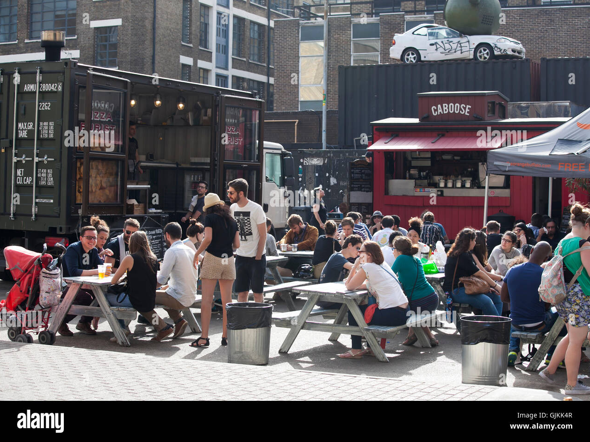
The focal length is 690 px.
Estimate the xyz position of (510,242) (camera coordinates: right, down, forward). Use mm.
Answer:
(2924, 299, 9423)

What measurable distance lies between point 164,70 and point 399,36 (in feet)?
43.5

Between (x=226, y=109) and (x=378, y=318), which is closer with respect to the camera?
(x=378, y=318)

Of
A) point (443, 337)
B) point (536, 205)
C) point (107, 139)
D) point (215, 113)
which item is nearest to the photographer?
point (443, 337)

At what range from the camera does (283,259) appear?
10930 mm

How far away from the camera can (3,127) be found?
11.3 meters

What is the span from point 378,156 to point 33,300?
11282mm

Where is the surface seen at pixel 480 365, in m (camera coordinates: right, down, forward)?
(1.68, 1.31, 6.29)

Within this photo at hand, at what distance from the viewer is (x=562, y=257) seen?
631 centimetres

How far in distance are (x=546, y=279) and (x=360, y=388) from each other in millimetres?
2043

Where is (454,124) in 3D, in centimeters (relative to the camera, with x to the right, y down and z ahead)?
(386, -233, 1678)

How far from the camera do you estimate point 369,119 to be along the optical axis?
86.5 ft

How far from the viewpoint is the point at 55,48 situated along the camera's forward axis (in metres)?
12.1

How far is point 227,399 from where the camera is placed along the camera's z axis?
5.28 meters

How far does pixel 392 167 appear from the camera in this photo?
17954 mm

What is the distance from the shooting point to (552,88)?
25300 millimetres

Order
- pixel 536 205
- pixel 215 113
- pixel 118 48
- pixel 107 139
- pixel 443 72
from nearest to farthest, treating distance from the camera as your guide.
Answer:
pixel 107 139 → pixel 215 113 → pixel 536 205 → pixel 443 72 → pixel 118 48

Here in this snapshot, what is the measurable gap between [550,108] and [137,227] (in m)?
14.8

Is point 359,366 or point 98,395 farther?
point 359,366

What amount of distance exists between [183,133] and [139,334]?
23.6ft

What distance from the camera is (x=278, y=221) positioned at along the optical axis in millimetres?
16937

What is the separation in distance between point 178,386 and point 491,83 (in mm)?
21878
